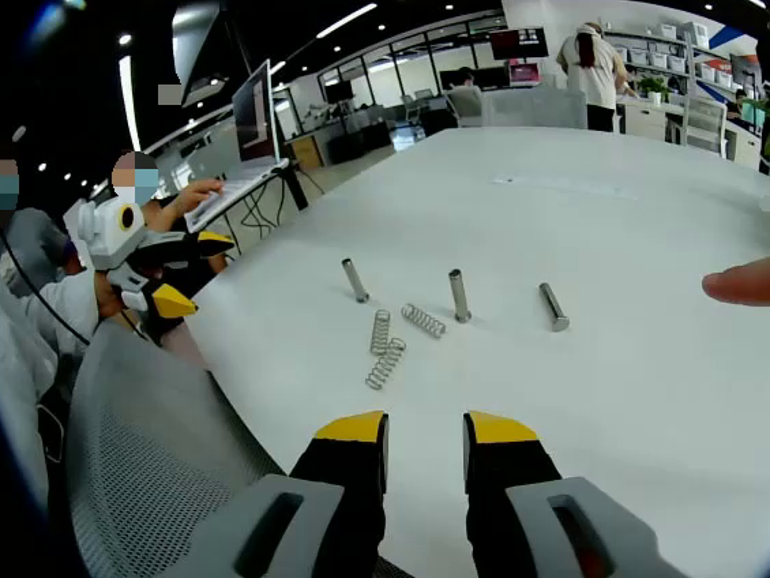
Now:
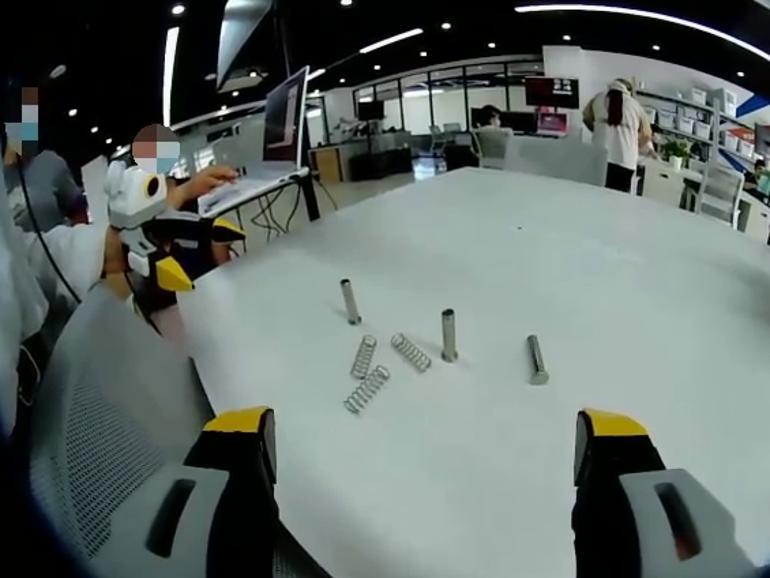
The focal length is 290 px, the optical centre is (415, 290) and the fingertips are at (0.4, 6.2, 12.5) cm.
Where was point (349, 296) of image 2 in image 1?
[353, 275]
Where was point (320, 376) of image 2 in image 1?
[339, 360]
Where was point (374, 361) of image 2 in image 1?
[390, 335]
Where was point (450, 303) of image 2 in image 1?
[455, 263]
